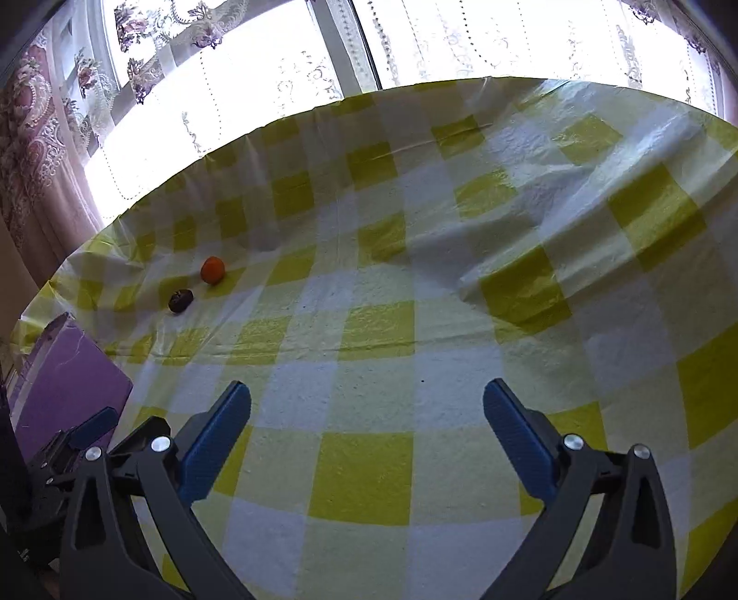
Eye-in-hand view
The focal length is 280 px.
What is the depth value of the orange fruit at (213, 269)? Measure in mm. Around 354mm.
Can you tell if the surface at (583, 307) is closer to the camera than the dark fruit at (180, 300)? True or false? True.
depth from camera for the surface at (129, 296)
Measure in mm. Around 373mm.
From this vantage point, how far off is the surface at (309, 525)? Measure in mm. Around 121mm.
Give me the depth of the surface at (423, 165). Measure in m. Around 0.298m.
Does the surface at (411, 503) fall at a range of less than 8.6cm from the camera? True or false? False.
